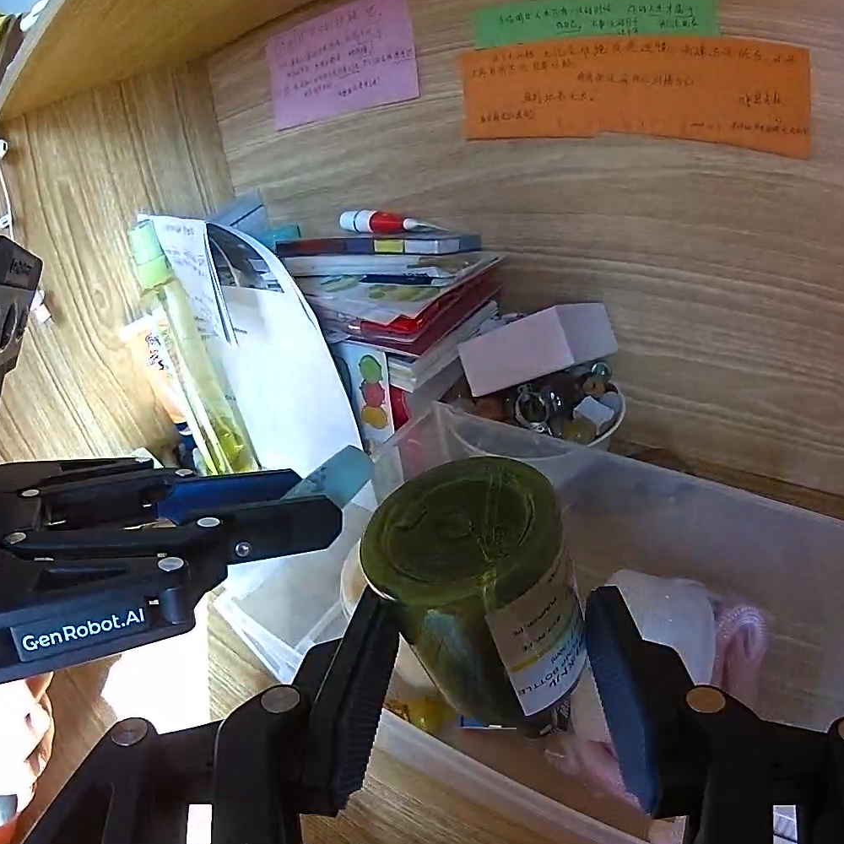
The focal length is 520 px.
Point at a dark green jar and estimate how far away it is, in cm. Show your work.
Pixel: (461, 545)
Endpoints: (399, 617), (572, 581)
Apparent size = √((572 − 399)² + (617 − 581)²) = 177 px
Real size ≈ 3.7 cm
Depth = focal length × real size / apparent size = 520 × 3.7 / 177 = 10.9 cm
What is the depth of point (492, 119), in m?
0.271
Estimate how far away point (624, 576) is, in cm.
18.1
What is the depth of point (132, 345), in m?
0.352
